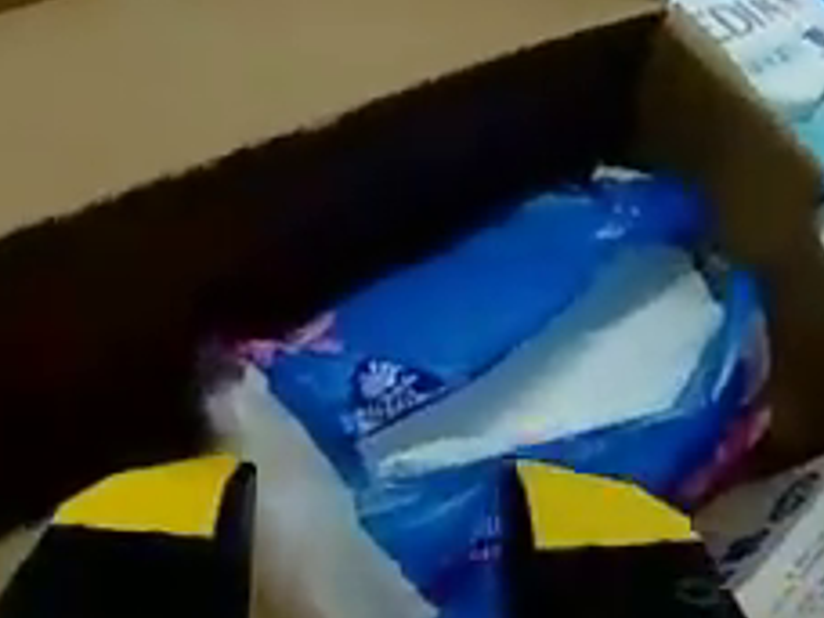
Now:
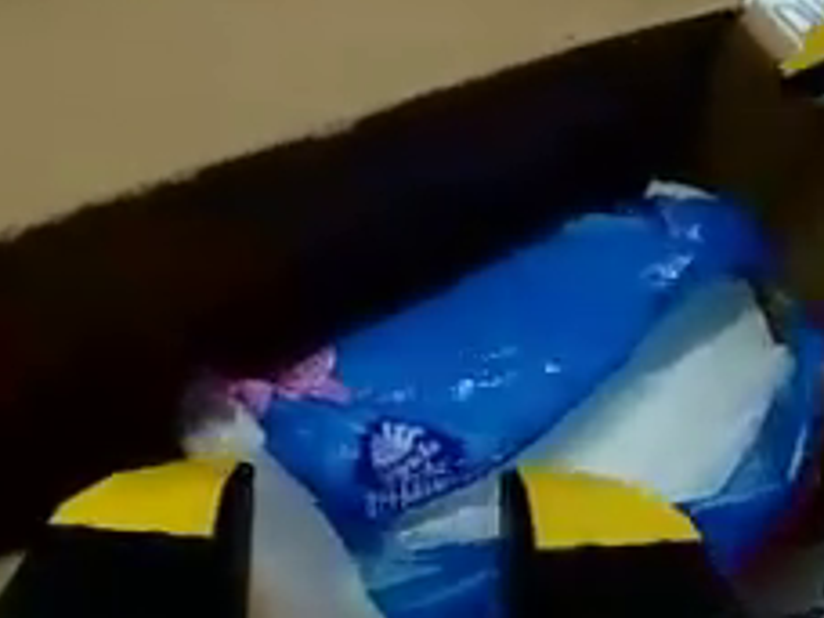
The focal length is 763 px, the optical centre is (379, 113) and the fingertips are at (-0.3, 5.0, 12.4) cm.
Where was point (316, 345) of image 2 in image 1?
[313, 311]
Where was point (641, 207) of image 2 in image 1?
[588, 188]
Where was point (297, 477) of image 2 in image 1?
[295, 414]
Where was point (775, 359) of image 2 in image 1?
[712, 313]
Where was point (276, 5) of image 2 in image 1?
[265, 28]
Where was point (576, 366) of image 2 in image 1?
[535, 309]
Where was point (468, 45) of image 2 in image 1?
[431, 50]
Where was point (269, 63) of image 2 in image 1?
[265, 74]
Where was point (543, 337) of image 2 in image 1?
[507, 293]
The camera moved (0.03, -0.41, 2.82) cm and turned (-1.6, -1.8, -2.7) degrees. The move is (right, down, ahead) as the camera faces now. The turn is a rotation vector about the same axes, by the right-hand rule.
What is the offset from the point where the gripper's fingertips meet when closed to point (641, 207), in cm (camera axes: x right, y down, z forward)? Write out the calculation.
Same point in image 1: (588, 188)
Lens distortion: too large to triangulate
Estimated depth ≈ 17.1 cm
Right of the camera ≈ 6.2 cm
Down from the camera ≈ 2.2 cm
From the fingertips = (right, down, depth) − fingertips = (6.2, 2.2, 17.1) − (-0.3, 5.0, 12.4) = (6.5, -2.8, 4.7) cm
If I closed now, would that point be between the fingertips? no
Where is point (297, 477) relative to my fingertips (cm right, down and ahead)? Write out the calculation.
Same point in image 1: (295, 414)
Lens distortion: too large to triangulate
Estimated depth ≈ 11.8 cm
Right of the camera ≈ -1.4 cm
Down from the camera ≈ 6.2 cm
From the fingertips = (right, down, depth) − fingertips = (-1.4, 6.2, 11.8) − (-0.3, 5.0, 12.4) = (-1.1, 1.2, -0.6) cm
If I closed now, would that point be between the fingertips? maybe
